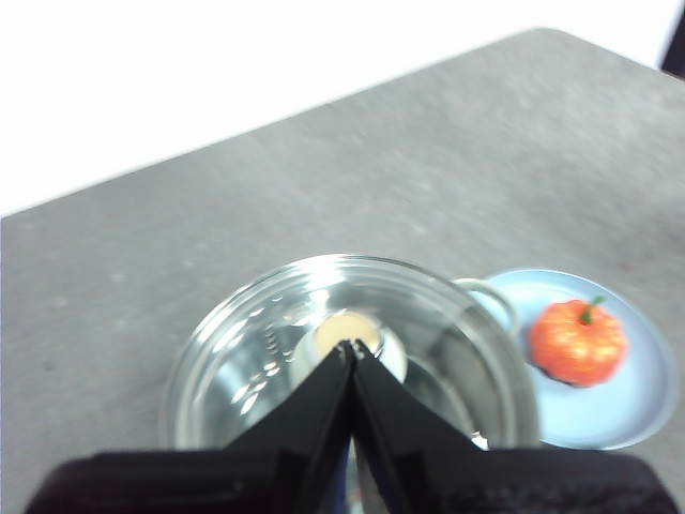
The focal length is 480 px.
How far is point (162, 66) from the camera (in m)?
0.65
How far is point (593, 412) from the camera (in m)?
0.44
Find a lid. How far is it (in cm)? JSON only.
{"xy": [269, 343], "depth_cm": 39.4}
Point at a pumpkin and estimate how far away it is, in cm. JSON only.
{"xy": [578, 341], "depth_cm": 43.0}
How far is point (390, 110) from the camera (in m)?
0.81
